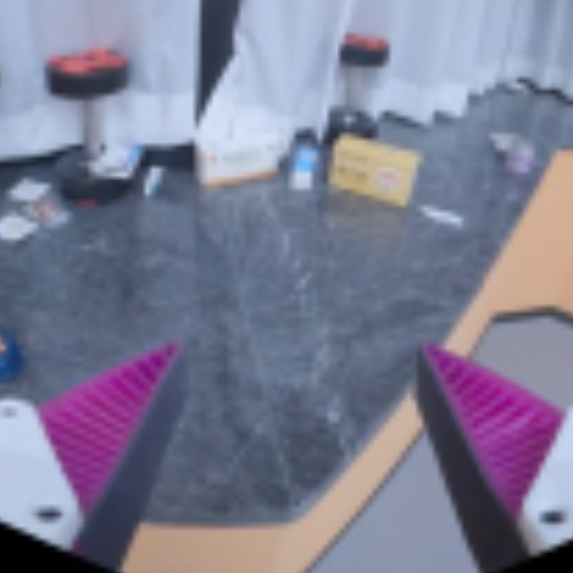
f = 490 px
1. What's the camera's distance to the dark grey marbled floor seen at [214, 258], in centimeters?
Its depth is about 80.6 centimeters.
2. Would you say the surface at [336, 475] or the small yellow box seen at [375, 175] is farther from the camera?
The farther one is the small yellow box seen at [375, 175].
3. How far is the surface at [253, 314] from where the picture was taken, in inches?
28.3 inches or so.
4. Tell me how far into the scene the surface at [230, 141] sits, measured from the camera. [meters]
Looks like 0.978 meters.
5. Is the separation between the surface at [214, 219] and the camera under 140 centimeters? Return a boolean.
True
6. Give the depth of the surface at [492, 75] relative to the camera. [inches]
Roughly 67.0 inches.
